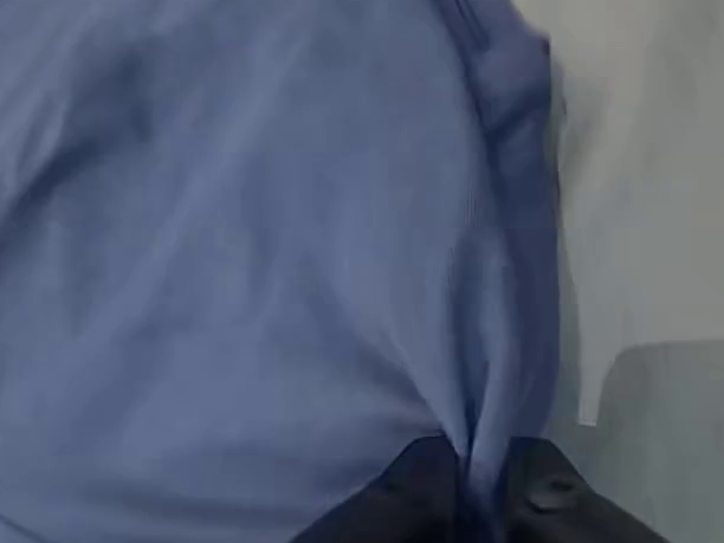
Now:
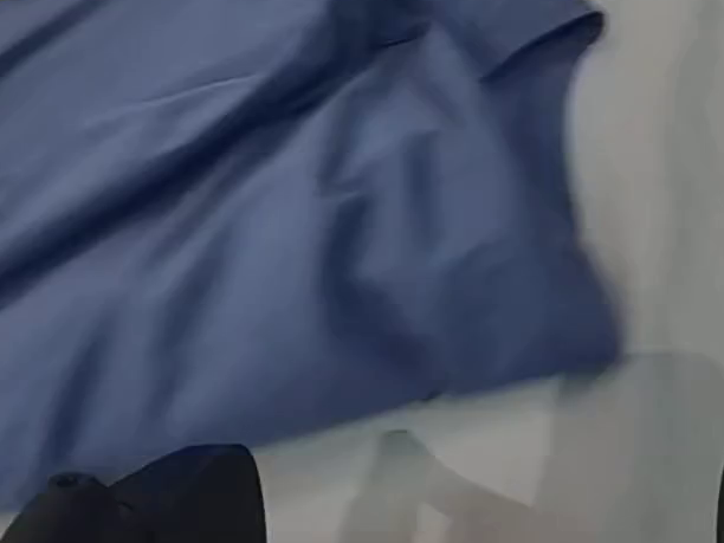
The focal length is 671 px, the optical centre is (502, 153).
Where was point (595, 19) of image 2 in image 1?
out of view
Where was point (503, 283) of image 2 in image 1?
out of view
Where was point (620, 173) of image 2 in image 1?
out of view
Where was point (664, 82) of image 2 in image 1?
out of view
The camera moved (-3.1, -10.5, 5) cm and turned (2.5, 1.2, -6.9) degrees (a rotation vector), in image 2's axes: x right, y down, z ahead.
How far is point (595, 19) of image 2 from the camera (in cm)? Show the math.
Same point in image 1: out of view, so can't triangulate
Depth ≈ 26.4 cm
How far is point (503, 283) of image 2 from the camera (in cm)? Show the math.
Same point in image 1: out of view, so can't triangulate
Depth ≈ 19.0 cm
